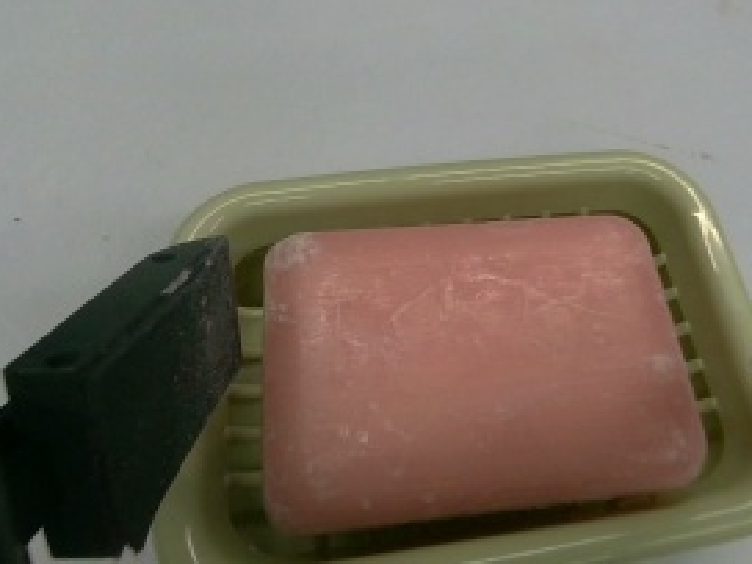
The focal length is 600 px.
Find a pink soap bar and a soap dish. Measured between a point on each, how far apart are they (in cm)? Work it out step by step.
Pink soap bar: at (479, 391), depth ~ 10.2 cm
Soap dish: at (211, 529), depth ~ 10.3 cm
Gap across the image ~ 5.2 cm
Depth gap = 10.3 - 10.2 = 0.1 cm
Straight-line distance = sqrt(gap across the image**2 + depth gap**2) = sqrt(5.2**2 + 0.1**2) = 5.2 cm
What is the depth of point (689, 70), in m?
0.201
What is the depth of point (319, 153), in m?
0.174
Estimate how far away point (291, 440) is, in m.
0.098
